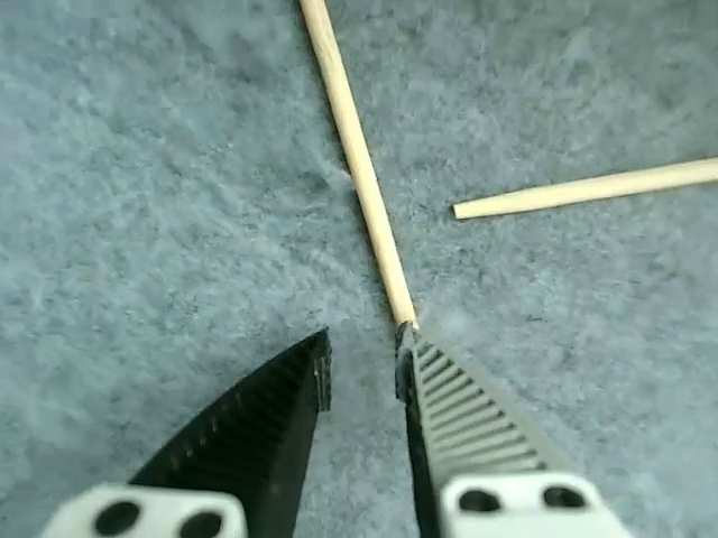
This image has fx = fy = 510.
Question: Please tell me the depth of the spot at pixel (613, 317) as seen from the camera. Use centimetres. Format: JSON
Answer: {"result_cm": 14.0}

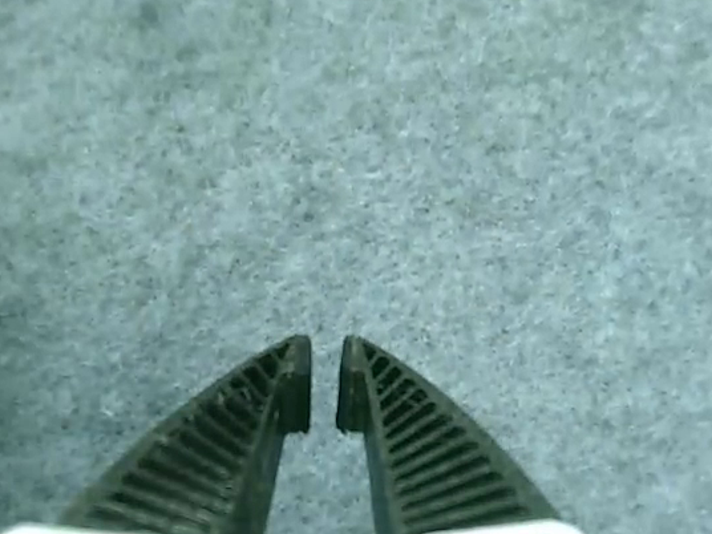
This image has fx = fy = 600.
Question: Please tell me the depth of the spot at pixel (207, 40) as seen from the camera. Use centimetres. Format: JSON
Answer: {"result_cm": 24.2}

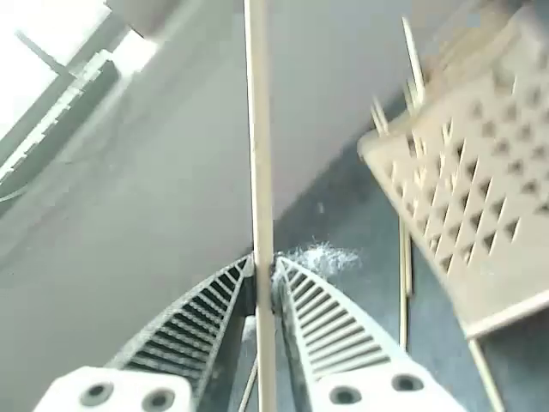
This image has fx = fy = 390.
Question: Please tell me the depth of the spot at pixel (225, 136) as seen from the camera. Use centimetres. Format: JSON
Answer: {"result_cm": 57.2}

